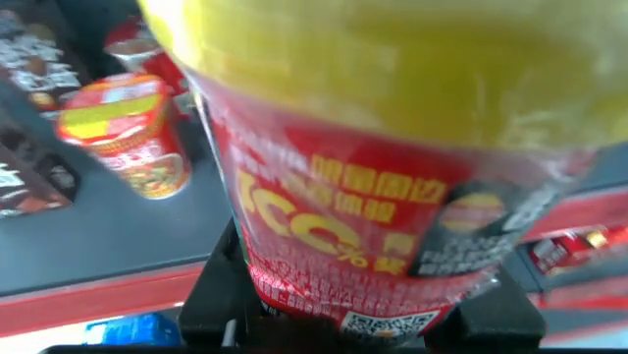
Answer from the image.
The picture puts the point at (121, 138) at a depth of 25.7 cm.
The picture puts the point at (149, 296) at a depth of 30.4 cm.
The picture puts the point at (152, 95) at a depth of 28.2 cm.
